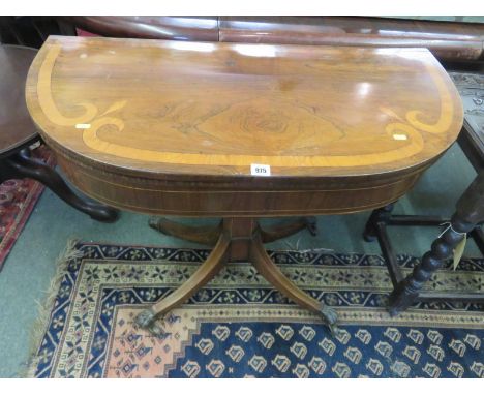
> Quick one: the brass claw castor at pixel 149,323 or the demi-lune table top at pixel 240,111, which is farther out from the camera?
the brass claw castor
> What depth would a depth sensor at the camera report for the spot at pixel 424,103?
96.0 cm
> Which one is closer to the lens, the spot at pixel 336,20 or the spot at pixel 107,100, in this image?
the spot at pixel 107,100
> How far away does the spot at pixel 285,248 sit from the point where this was shot?
146.0 cm
> How distant is the demi-lune table top at pixel 240,111 from the brass claw castor at pixel 149,323?
65.4 cm
